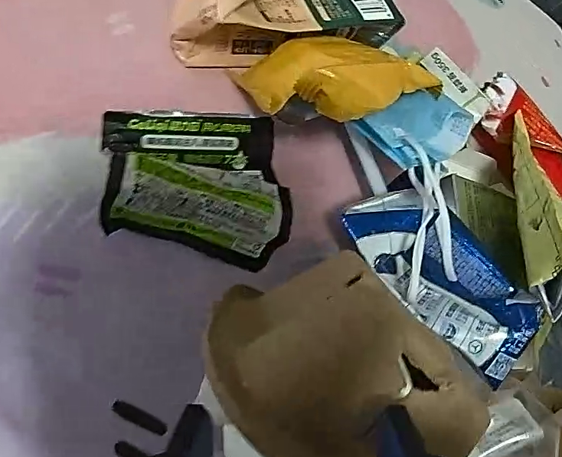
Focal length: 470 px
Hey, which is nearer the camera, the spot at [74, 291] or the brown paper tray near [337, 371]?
brown paper tray near [337, 371]
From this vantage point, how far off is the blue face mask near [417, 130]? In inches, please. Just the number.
7.8
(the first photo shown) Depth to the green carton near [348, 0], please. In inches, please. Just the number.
8.3
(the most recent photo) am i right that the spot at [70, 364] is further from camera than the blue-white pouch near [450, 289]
No
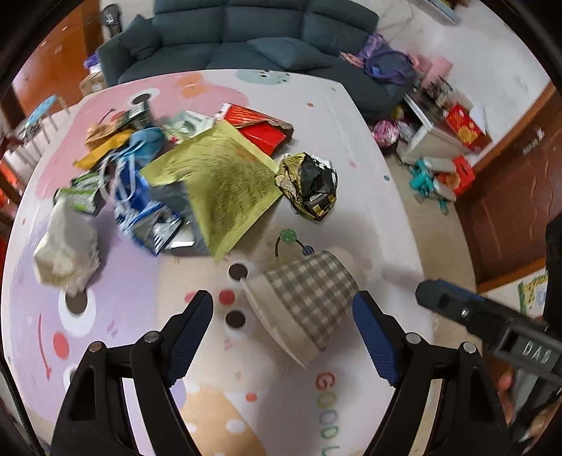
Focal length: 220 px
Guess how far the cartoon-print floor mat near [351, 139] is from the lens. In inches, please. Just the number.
12.1
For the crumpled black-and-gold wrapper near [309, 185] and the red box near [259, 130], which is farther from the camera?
red box
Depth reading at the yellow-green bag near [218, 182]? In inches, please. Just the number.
5.7
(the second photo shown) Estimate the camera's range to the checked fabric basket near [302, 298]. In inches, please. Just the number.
6.1
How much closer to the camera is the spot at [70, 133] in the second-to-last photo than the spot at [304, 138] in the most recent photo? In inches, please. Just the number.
4.2
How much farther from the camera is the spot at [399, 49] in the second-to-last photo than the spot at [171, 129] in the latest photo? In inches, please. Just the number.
3.0
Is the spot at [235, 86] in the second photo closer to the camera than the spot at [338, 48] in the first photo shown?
No
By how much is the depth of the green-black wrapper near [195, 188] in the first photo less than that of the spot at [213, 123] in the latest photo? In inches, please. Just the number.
2.5
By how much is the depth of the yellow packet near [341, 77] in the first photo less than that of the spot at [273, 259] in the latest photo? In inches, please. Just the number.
1.4
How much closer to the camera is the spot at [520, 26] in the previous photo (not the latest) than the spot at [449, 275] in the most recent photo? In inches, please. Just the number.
25.3
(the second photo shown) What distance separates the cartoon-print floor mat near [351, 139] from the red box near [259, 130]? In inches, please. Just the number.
6.3
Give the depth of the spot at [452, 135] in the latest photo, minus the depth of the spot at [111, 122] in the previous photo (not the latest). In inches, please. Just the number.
32.8
